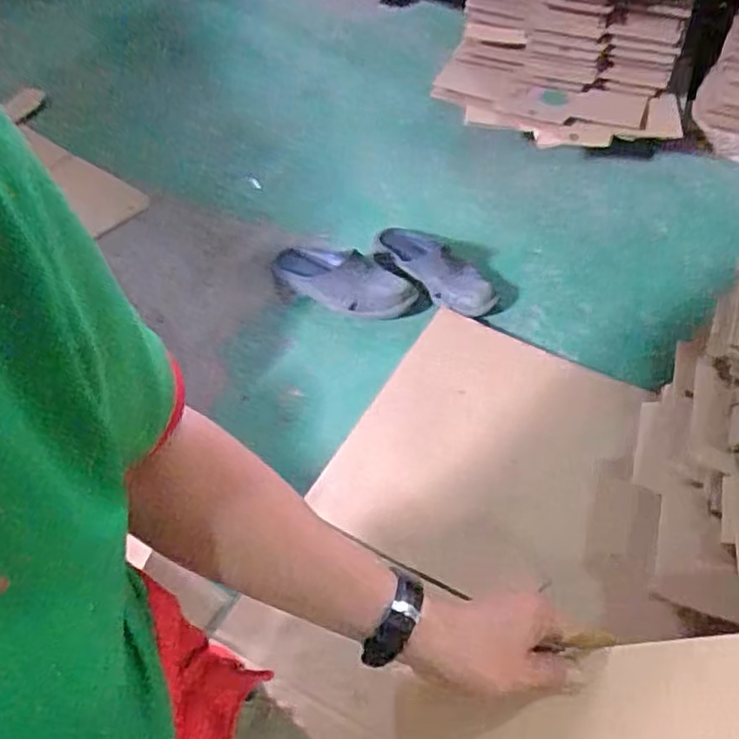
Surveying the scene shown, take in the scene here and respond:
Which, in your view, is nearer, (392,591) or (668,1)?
(392,591)

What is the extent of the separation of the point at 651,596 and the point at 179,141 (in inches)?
53.43

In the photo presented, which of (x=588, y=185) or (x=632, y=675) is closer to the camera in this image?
(x=632, y=675)

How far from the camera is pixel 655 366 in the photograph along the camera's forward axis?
1.002m

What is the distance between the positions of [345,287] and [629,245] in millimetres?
549

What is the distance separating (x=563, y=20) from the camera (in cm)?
118.7

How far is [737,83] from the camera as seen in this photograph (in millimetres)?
1288

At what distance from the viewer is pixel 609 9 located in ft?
3.799

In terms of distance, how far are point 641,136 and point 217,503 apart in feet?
3.940

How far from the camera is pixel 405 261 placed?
1150mm

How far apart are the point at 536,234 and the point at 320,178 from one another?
0.484 metres

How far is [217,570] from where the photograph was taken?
0.445 m

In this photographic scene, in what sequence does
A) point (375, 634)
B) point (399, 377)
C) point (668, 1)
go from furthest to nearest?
point (668, 1) > point (399, 377) > point (375, 634)

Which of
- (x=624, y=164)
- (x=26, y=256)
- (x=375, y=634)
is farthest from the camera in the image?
(x=624, y=164)

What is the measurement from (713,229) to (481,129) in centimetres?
48.1

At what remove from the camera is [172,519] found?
1.413 feet

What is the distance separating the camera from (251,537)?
0.434 metres

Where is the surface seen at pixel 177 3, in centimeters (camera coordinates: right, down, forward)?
(-42.8, -82.1, 156.4)

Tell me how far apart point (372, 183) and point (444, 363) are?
0.524 metres

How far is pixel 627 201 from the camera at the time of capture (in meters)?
1.282

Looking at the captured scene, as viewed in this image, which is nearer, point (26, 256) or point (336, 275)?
point (26, 256)

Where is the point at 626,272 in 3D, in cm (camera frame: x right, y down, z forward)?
(46.1, -17.4, 118.9)

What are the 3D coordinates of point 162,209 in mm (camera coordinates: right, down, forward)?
(-367, -287, 1259)
